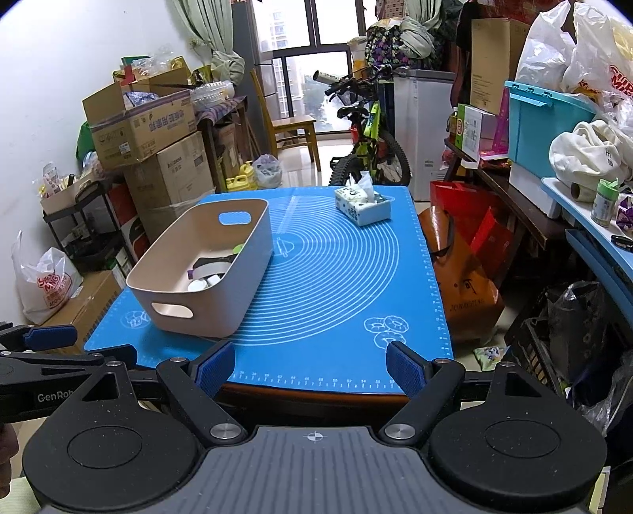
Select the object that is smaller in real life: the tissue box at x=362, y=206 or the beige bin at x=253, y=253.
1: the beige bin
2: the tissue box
2
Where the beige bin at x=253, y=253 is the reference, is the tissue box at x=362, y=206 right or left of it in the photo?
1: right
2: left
1
